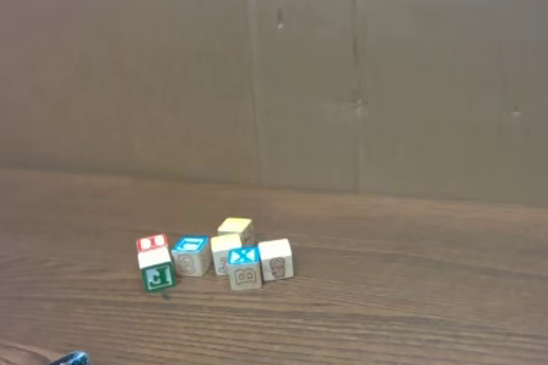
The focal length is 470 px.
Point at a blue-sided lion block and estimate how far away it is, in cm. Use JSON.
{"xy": [243, 260], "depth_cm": 44.9}
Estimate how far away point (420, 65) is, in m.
0.57
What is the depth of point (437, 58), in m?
0.56
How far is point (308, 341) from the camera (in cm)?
38.4
